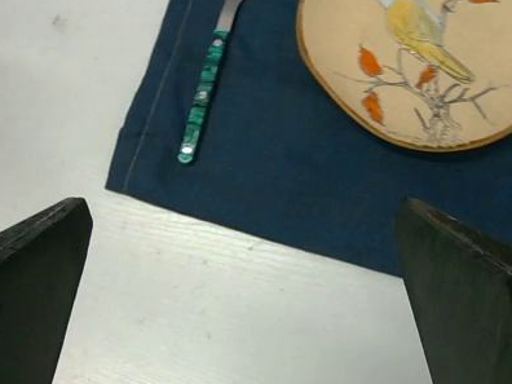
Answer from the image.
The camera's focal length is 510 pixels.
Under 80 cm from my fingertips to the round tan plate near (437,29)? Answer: Yes
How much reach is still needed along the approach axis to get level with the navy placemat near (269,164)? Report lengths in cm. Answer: 15.7 cm
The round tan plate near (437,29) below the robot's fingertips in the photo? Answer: No
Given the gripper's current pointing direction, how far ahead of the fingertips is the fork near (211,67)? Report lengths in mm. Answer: 230 mm
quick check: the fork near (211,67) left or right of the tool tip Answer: Left
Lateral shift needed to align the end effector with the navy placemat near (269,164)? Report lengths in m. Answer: Right 0.022 m
